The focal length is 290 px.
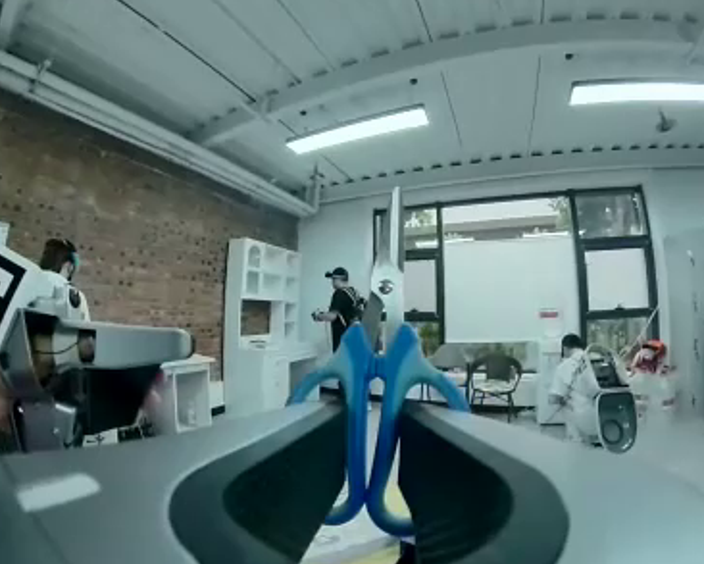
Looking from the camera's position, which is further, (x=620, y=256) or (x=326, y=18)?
(x=620, y=256)

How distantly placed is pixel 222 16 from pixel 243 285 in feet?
7.738

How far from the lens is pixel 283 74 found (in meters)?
1.807

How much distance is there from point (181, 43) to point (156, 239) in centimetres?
164.2

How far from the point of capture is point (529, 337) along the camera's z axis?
2971 millimetres

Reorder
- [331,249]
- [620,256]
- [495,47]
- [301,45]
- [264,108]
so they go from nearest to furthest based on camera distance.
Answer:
[495,47] → [301,45] → [264,108] → [620,256] → [331,249]

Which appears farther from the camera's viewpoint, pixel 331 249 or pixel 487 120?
pixel 331 249

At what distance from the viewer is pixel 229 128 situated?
2.240 m

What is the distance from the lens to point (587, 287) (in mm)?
2643

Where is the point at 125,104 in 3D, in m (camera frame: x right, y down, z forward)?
(-2.054, -1.524, 1.970)

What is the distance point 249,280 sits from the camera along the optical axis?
10.177 ft

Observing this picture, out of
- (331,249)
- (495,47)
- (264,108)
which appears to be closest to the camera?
(495,47)

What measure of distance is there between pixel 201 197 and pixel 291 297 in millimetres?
1591

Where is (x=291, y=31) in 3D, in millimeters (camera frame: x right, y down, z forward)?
(-406, -1536, 1419)

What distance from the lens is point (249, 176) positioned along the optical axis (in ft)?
9.353

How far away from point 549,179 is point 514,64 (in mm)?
1768

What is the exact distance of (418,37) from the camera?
4.678 feet

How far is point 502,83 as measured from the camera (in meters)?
1.725

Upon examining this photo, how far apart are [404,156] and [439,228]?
1.022 metres

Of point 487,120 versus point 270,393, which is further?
point 270,393

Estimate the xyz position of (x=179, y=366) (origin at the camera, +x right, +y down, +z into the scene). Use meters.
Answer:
(-1.287, 0.642, 1.991)

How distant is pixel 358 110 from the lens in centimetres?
224.8

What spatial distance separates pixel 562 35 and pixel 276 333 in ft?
12.588
